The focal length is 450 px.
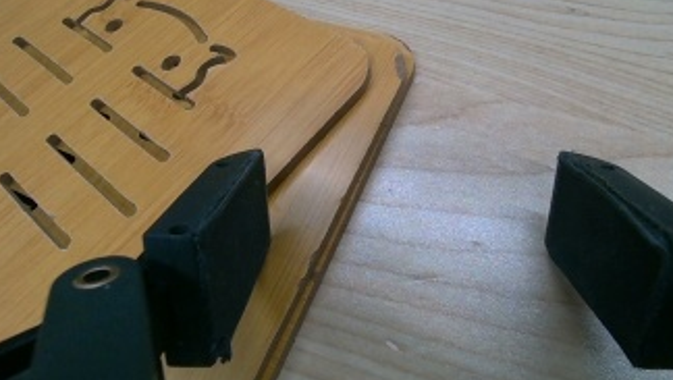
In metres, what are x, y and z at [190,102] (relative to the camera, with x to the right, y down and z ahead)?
(-0.042, -0.025, 0.132)

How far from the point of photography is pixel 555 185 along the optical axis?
0.281 ft

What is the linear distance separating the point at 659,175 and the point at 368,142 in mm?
73

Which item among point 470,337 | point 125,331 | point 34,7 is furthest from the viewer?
point 34,7

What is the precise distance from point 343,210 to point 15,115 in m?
0.106

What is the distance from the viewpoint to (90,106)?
0.139 metres

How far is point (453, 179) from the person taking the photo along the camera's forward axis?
11.5 centimetres

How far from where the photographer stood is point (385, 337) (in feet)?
0.330

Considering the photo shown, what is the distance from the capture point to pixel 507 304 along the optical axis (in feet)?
0.323

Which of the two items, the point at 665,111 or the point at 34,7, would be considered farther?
the point at 34,7

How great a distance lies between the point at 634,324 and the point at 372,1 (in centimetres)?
12.4

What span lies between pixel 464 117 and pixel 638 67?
0.171 feet

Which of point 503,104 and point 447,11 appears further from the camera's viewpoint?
point 447,11

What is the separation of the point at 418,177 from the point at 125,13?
11.7 cm

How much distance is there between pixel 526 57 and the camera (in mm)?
128

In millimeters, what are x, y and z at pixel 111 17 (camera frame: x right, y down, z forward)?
(-76, -59, 157)

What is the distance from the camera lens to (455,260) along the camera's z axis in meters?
0.105

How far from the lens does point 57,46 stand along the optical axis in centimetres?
15.4

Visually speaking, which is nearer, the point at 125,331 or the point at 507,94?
the point at 125,331

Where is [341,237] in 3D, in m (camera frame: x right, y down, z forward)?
(0.002, 0.012, 0.113)

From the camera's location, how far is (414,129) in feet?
0.406

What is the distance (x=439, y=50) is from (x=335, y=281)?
0.077 metres

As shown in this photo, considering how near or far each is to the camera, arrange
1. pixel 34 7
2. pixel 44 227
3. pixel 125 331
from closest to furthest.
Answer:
pixel 125 331, pixel 44 227, pixel 34 7
